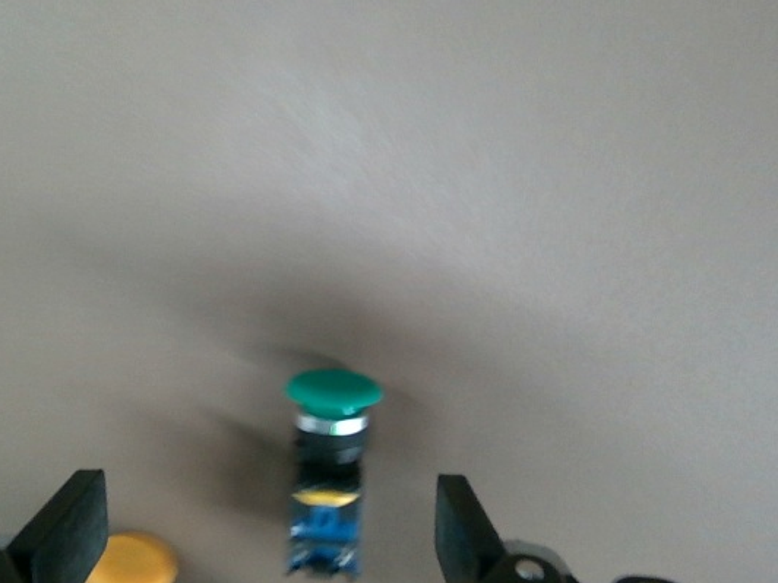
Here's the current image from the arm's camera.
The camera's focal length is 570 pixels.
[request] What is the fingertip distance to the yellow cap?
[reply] 12.5 cm
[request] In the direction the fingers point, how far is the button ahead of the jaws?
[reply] 6.5 cm
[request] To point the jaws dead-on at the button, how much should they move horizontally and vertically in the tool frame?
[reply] 2.0 cm right / 0.7 cm up
